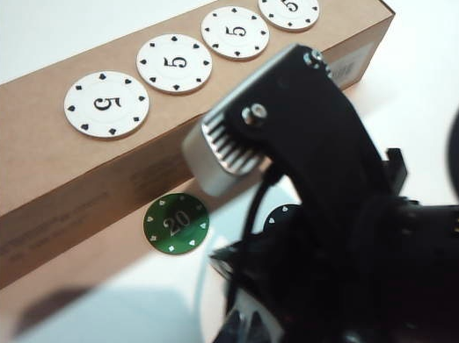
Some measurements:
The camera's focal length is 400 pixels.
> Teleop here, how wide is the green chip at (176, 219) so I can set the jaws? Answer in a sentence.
The breadth of the green chip at (176, 219) is about 3.8 cm.
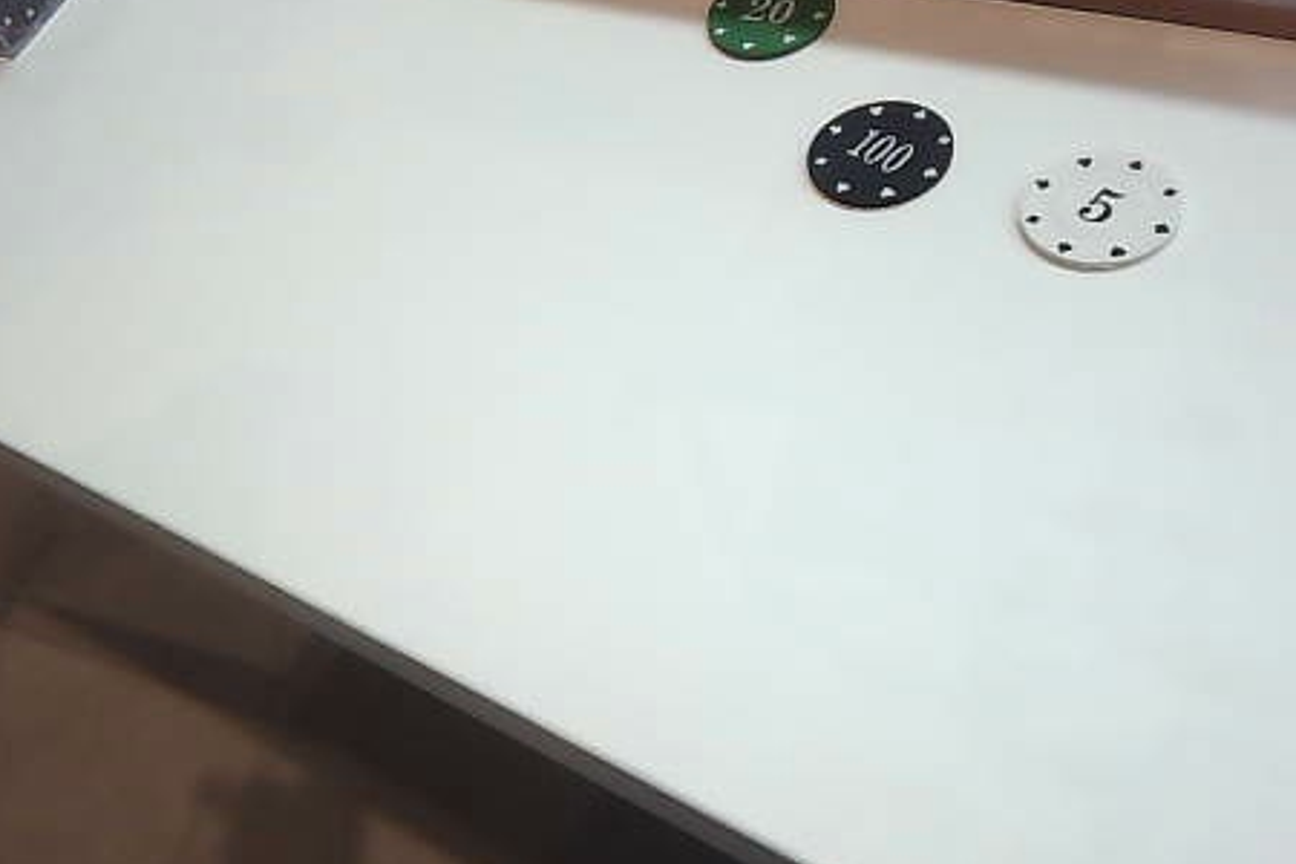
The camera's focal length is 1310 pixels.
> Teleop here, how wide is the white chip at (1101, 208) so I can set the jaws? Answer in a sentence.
The breadth of the white chip at (1101, 208) is about 3.8 cm.
